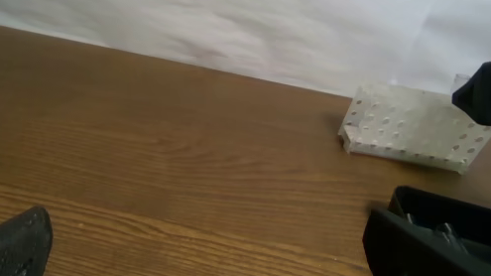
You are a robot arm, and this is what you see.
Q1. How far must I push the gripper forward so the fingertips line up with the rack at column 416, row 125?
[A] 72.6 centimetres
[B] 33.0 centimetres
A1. B

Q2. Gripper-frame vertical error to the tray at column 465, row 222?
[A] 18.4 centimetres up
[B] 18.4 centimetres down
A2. B

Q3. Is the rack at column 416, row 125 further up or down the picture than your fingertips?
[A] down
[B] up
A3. B

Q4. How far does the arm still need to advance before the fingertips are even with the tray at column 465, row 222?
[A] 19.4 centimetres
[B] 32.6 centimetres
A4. A

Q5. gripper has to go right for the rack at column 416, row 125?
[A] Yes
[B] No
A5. A

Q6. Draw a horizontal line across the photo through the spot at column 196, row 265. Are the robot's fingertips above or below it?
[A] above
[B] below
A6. A

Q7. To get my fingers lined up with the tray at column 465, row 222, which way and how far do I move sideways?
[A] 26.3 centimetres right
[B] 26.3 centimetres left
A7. A

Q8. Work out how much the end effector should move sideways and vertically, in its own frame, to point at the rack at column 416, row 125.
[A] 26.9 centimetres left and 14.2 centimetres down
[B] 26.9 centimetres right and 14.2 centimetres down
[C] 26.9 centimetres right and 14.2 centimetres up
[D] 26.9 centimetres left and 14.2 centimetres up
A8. B

